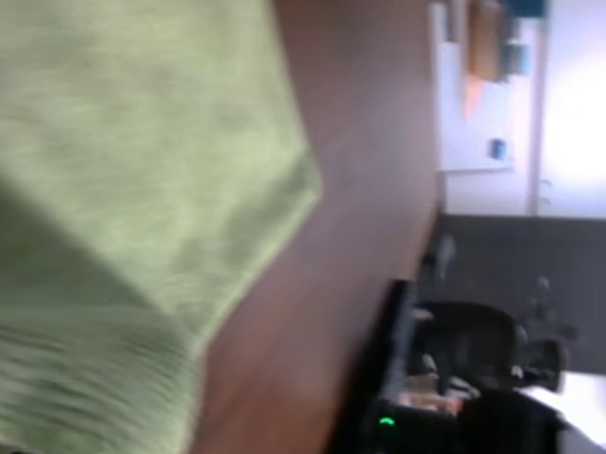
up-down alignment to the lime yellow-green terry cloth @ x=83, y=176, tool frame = 2.2 cm up
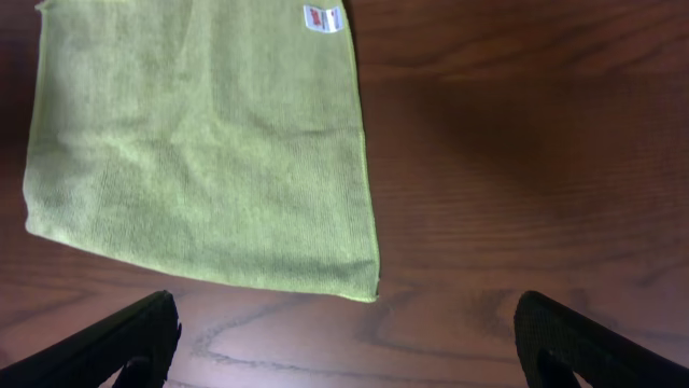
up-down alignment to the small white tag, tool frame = 8.3 cm up
